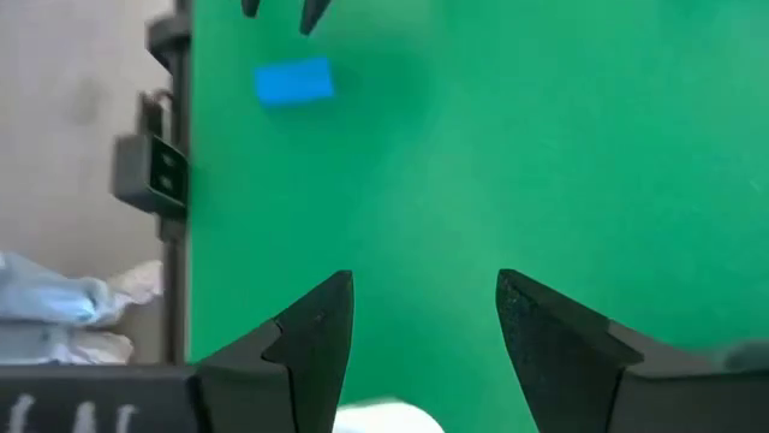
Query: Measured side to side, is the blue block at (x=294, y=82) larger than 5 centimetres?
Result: nope
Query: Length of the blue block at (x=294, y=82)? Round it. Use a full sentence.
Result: The physical length of the blue block at (x=294, y=82) comes to roughly 6 centimetres.
